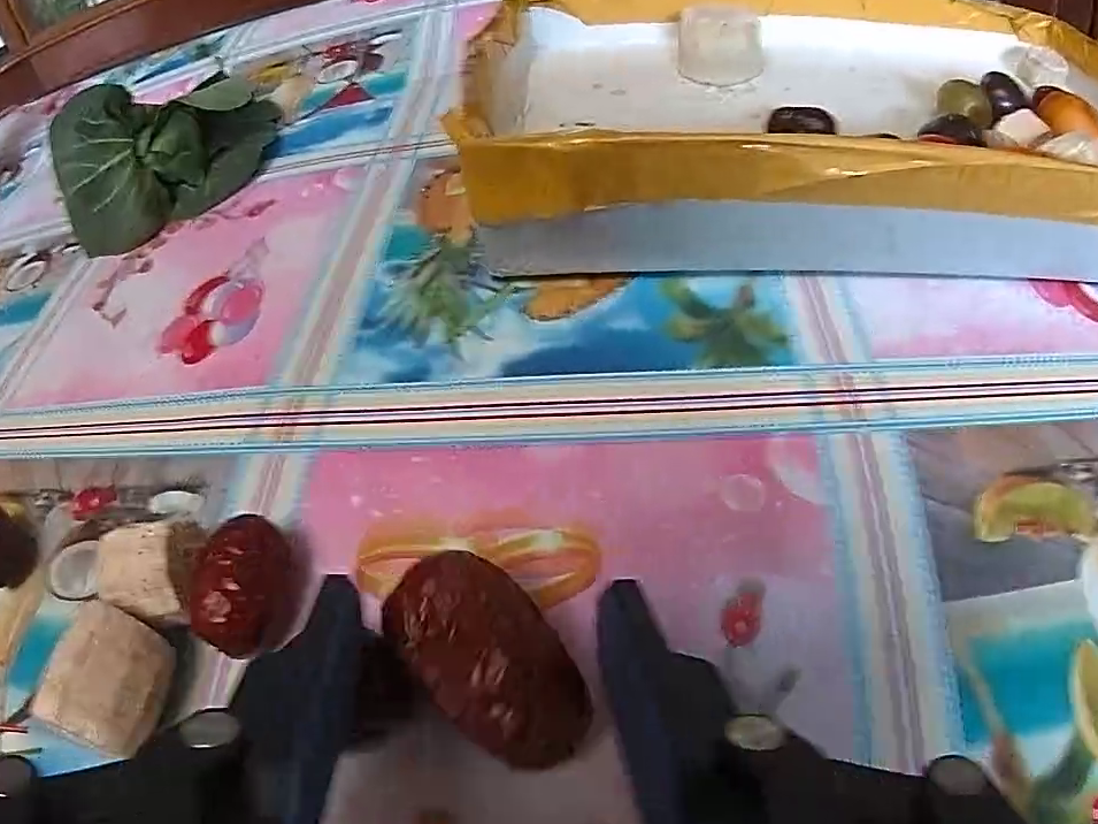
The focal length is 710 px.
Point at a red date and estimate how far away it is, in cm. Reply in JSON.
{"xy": [486, 673], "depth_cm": 11.7}
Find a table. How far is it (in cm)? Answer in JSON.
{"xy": [716, 364], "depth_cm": 17.5}
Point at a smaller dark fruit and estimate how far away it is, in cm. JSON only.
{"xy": [385, 684], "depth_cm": 13.3}
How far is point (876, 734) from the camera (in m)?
0.109
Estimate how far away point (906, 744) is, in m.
0.106
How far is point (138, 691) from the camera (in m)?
0.128
